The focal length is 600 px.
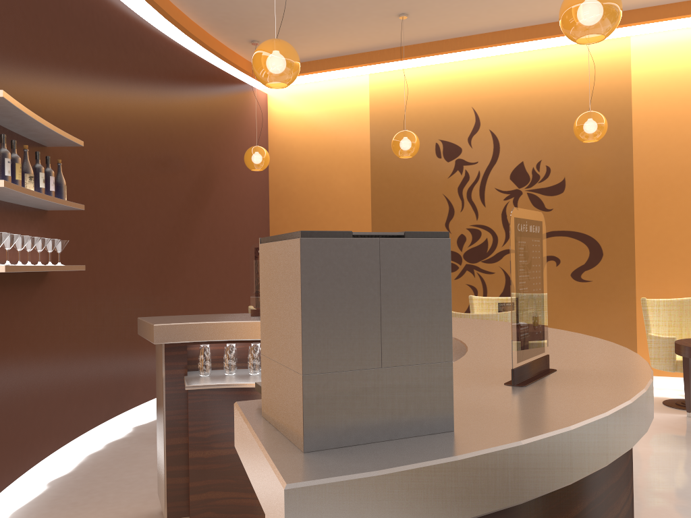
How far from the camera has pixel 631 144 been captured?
6656 mm

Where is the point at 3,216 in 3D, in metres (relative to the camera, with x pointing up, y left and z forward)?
(0.25, 2.03, 3.56)

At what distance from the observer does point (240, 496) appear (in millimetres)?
2898

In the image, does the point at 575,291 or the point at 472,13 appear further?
the point at 575,291

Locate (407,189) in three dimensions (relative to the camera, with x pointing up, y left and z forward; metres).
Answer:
(0.88, -0.79, 7.64)

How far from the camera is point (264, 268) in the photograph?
1111 mm

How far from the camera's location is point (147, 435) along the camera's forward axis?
494 centimetres

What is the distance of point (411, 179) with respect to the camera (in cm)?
762

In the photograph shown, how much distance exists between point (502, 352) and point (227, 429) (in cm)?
156

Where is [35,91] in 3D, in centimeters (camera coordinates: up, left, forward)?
(113, 208, 402)

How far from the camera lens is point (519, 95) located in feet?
23.3

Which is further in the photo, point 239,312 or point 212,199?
point 239,312

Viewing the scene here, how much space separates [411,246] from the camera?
3.25 ft

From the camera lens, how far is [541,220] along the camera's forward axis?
156 centimetres

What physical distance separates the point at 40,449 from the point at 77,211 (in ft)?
5.75

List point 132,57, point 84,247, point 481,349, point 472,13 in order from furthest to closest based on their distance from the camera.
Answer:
point 472,13 > point 132,57 > point 84,247 > point 481,349

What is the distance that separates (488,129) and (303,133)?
2.50 metres

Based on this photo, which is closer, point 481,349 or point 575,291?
point 481,349

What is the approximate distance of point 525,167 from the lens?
23.3 feet

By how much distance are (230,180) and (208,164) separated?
519 mm

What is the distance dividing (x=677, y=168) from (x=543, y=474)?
654cm

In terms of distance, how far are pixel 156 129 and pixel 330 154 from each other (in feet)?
8.74

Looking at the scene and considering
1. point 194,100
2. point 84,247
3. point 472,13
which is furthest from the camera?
point 194,100
